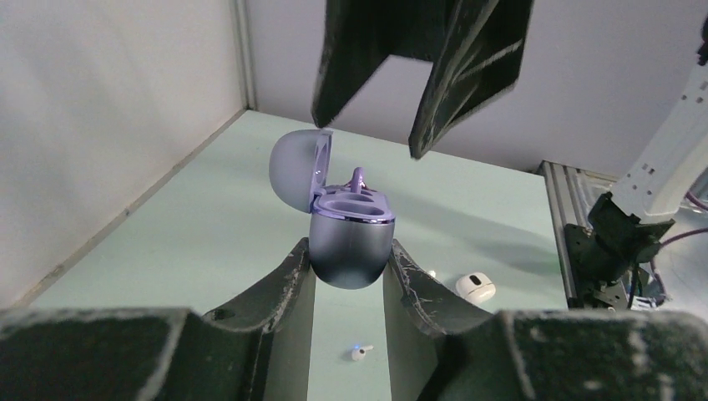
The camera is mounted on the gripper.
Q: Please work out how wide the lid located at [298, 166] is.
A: 19 millimetres
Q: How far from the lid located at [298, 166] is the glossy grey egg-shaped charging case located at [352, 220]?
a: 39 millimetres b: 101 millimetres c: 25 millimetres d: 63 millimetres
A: c
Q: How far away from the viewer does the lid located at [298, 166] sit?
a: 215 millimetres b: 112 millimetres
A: b
